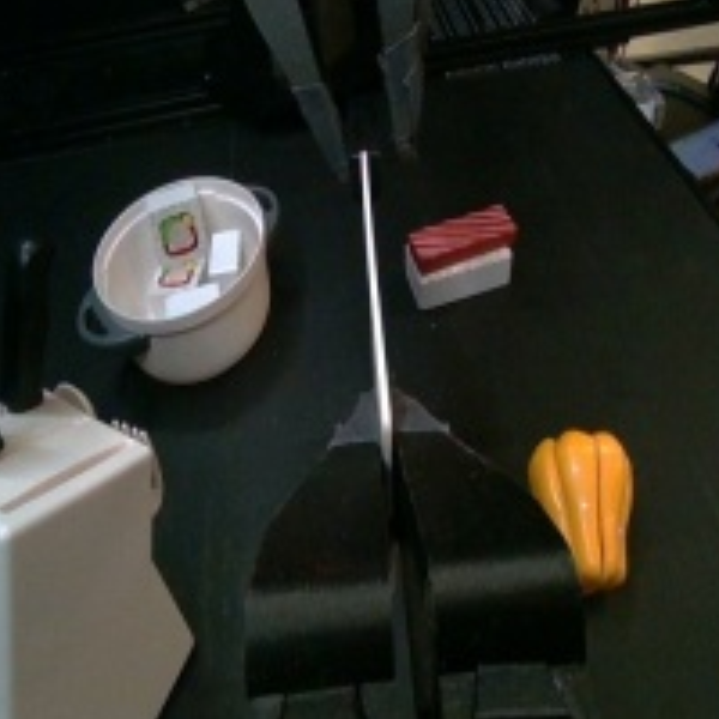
Distance from camera: which is greater, the white knife block at (x=12, y=591) or the red bar at (x=461, y=246)?

the red bar

Taking point (x=706, y=623) as the closer one, how much farther is point (x=569, y=282)?

16.1cm

Which sits further from the lens, point (x=609, y=267) or point (x=159, y=666)?

point (x=609, y=267)

the depth at point (x=188, y=717)?

29.4cm

Depth of point (x=282, y=167) from the viewer?

59.2cm

How far does the camera sit from point (x=181, y=433)?

39.9cm

